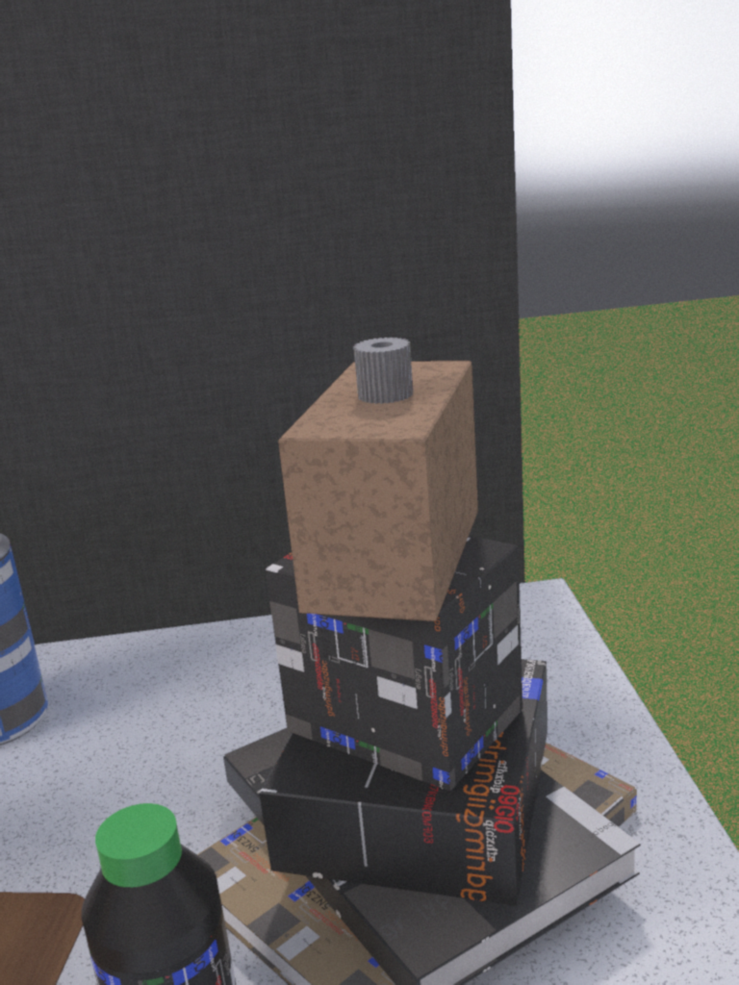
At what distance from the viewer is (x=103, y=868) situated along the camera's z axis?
1.210ft

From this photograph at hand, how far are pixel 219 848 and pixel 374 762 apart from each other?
10.6 centimetres

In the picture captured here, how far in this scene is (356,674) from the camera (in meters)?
0.431

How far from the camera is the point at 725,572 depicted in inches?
94.84

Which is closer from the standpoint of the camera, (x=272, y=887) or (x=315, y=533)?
(x=315, y=533)

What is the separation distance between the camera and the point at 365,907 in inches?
16.86

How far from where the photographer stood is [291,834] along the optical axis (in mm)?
439

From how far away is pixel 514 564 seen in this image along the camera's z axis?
1.443ft

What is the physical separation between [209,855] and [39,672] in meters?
0.202

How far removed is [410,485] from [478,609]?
8.0cm

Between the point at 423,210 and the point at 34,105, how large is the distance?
302mm

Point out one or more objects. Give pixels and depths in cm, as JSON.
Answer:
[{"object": "bottle", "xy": [154, 906], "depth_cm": 36.6}, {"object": "gear", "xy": [383, 370], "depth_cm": 39.4}]

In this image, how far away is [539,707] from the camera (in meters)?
0.484

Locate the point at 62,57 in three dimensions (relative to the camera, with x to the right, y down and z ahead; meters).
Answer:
(-0.223, -0.315, 0.729)

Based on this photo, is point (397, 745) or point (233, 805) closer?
point (397, 745)

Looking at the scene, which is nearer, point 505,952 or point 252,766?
point 505,952

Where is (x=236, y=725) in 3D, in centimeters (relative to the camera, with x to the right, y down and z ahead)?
(-8.1, 14.2, 61.3)

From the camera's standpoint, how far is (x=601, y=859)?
0.443 metres
